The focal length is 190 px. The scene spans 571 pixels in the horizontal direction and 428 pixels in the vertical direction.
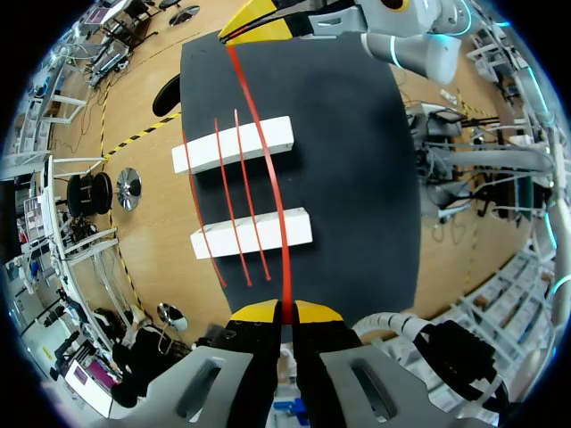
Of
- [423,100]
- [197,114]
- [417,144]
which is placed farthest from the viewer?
[423,100]

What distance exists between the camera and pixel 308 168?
0.490 m

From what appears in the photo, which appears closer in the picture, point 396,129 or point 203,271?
point 396,129

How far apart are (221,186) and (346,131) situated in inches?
14.92

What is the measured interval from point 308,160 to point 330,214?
0.521 ft

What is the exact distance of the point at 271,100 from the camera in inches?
17.54

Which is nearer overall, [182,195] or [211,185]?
[211,185]

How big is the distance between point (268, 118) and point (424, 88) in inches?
70.99

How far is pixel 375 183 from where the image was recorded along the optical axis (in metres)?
0.502

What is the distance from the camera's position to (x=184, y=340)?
156.1 cm

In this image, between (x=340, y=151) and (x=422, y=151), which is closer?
(x=340, y=151)

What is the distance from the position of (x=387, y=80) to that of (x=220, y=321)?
1.997 meters

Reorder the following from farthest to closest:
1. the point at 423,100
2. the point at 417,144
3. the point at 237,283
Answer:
1. the point at 423,100
2. the point at 417,144
3. the point at 237,283

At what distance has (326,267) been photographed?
0.548 metres

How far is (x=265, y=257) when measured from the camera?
1.764 ft

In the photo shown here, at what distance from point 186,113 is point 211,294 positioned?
4.629 feet

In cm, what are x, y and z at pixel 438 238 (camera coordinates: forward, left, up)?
(141.7, -144.4, -17.6)

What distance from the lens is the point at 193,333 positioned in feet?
5.025

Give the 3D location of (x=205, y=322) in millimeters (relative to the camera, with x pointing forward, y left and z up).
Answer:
(1493, 807, -978)

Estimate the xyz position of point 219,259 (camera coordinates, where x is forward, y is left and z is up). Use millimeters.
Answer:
(534, 210, -116)

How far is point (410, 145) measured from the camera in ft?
1.573

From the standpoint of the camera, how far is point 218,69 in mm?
412

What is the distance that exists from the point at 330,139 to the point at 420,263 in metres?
1.635
